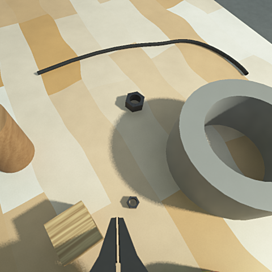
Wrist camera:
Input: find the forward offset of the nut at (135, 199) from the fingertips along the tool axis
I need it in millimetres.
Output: 29 millimetres
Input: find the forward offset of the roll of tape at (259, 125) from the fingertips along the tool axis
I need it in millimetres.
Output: 62 millimetres
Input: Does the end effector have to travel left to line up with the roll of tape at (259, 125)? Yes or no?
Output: no
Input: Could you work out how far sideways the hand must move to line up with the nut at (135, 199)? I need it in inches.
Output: right: 0.6 inches
